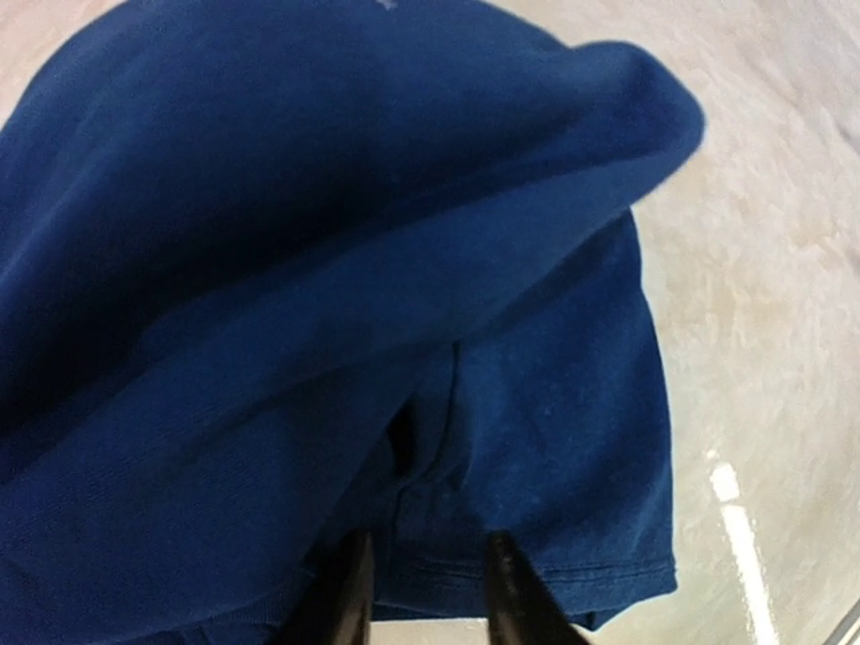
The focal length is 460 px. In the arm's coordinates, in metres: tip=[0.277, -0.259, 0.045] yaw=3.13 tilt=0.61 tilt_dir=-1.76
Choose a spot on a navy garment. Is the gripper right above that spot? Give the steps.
Navy garment: at (320, 292)
Where the gripper would land: (418, 528)
Gap right in the image ~ -0.022 m
Gap up in the image ~ 0.052 m
Image right, in the arm's axes = (cos(yaw), sin(yaw)) = (cos(3.13), sin(3.13)) = (-1.000, 0.012)
Image up, in the arm's axes = (-sin(yaw), cos(yaw)) = (-0.012, -1.000)
Move = gap right * image right + gap up * image up = -0.022 * (-1.000, 0.012) + 0.052 * (-0.012, -1.000) = (0.021, -0.052) m
Goal = tip + move = (0.277, -0.259) + (0.021, -0.052) = (0.298, -0.311) m
Length of the move = sqrt(0.021**2 + (-0.052)**2) = 0.056 m
Lined up (within 0.02 m)? 0.056 >= 0.02, so no
